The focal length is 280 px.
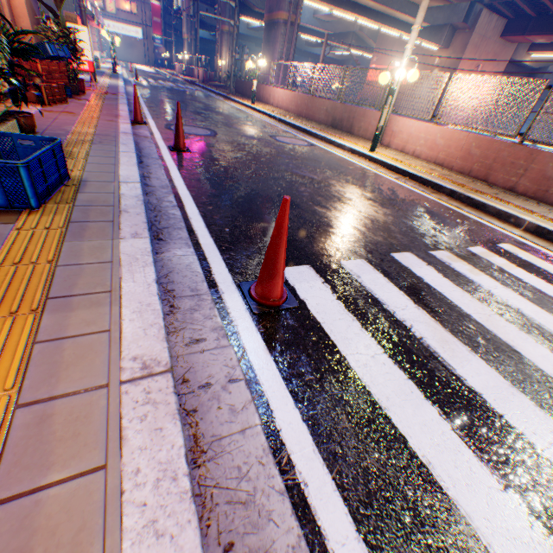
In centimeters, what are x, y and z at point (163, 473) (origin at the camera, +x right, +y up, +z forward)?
(-42, -73, 102)

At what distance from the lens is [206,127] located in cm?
857

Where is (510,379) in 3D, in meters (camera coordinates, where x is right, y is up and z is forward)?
(1.69, -0.74, 1.99)

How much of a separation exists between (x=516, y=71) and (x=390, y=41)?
547 inches

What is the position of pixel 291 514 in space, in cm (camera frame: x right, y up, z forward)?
(6, -99, 115)

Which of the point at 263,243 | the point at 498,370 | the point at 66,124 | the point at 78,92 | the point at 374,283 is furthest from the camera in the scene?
the point at 78,92

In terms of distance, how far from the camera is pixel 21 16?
6.55 metres

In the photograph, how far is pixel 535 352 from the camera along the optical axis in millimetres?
2297

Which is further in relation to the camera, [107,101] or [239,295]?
[107,101]

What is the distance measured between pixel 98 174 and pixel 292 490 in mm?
3726

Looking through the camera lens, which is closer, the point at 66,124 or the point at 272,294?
the point at 272,294

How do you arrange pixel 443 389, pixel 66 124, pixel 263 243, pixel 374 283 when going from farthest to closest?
pixel 66 124
pixel 263 243
pixel 374 283
pixel 443 389

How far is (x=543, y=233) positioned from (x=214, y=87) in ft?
95.4

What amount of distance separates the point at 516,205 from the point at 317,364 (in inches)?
259

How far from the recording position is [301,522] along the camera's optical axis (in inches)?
44.9

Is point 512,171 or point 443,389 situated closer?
point 443,389

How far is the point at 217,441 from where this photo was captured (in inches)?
51.9

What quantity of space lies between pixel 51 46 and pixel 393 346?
9317mm

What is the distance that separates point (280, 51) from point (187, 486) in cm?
2484

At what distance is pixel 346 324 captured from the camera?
86.0 inches

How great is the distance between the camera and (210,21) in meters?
43.5

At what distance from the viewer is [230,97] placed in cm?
1867

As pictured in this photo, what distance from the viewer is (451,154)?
792 cm
